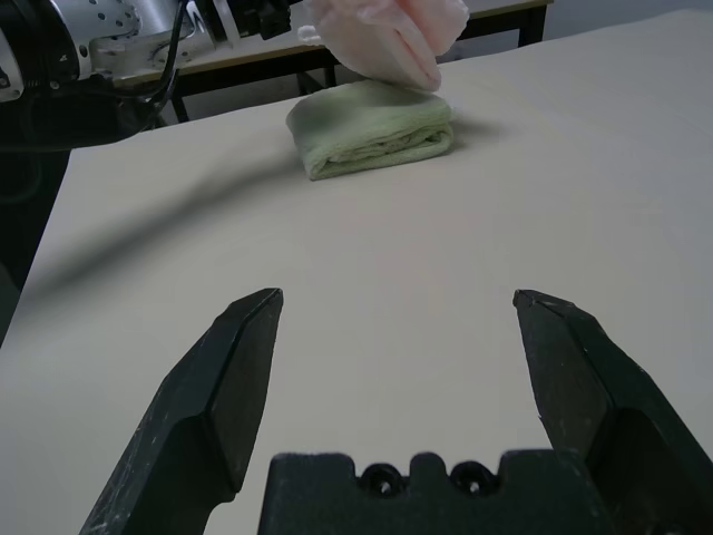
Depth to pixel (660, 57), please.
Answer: Roughly 738 mm.
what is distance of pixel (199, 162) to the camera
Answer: Roughly 532 mm.
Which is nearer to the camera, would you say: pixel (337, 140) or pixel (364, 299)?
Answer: Pixel (364, 299).
